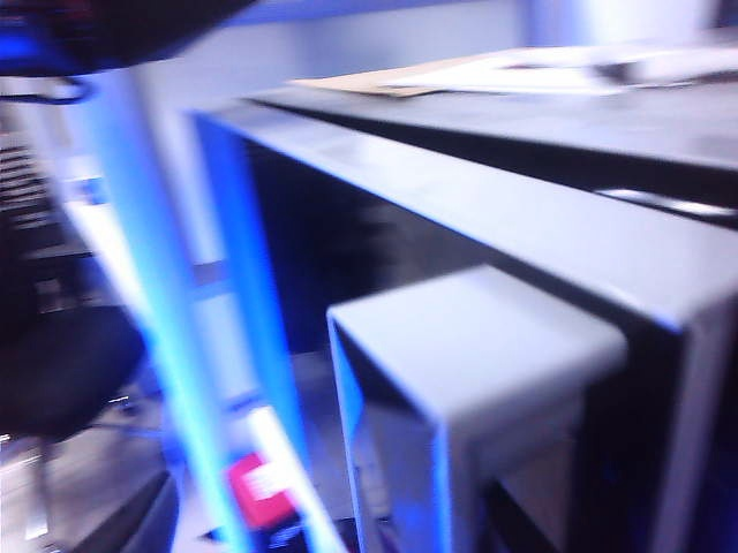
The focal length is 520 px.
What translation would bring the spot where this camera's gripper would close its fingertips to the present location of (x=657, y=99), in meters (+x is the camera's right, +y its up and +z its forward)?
(0.121, 0.107, 0.113)

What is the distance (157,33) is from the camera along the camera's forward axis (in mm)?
242

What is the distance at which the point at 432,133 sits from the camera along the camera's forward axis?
0.21m

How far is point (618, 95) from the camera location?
0.740 ft

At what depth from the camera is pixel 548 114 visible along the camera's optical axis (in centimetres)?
20.6

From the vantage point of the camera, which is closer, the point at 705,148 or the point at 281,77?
the point at 705,148

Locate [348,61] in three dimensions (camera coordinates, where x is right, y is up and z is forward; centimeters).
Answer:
(-3.1, 24.4, 60.1)

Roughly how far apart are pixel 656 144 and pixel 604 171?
0.051ft

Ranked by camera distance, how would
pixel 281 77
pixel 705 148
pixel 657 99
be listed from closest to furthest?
1. pixel 705 148
2. pixel 657 99
3. pixel 281 77

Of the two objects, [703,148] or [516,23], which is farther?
[516,23]

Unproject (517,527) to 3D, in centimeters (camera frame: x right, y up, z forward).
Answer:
(2.2, -3.9, 8.1)

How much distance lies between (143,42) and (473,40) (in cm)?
55.1

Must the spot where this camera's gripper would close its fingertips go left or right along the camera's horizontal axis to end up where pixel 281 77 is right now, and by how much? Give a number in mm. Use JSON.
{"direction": "left", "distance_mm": 91}

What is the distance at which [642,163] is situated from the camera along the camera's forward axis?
0.472ft

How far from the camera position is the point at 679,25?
2.125 feet

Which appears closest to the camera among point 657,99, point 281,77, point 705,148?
point 705,148

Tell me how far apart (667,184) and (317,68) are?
506mm

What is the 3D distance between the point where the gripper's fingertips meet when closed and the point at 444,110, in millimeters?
187

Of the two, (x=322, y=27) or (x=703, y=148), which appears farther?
(x=322, y=27)

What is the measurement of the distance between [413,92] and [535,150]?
0.13 metres

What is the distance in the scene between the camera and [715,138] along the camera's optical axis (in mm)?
149

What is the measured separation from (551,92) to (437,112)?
5.8 cm

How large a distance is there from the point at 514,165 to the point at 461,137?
0.03 meters

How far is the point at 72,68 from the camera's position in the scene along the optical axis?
9.87 inches

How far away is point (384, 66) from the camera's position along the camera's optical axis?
0.63m

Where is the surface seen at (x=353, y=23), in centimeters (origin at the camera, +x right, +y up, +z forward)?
(-2.5, 28.1, 58.9)
